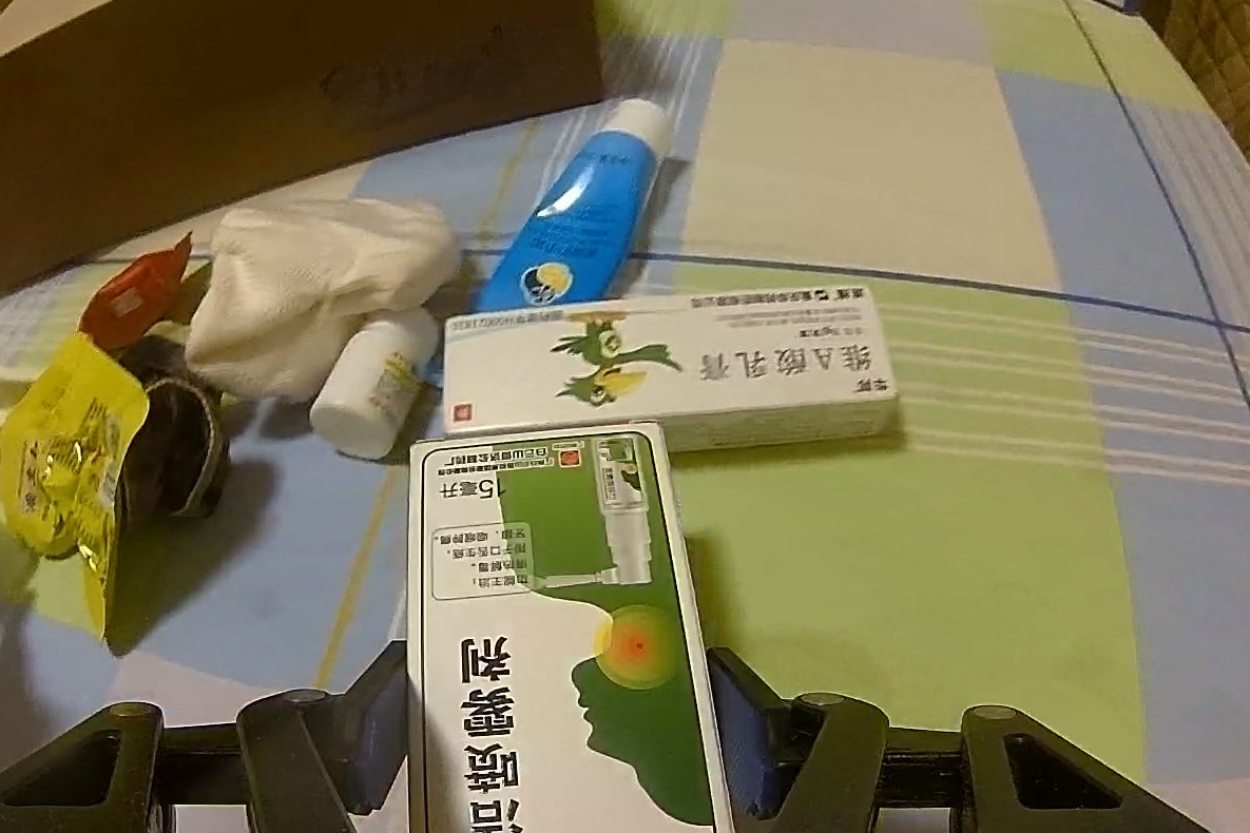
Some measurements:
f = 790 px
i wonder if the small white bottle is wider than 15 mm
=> Yes.
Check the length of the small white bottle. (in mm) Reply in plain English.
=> It measures roughly 49 mm.
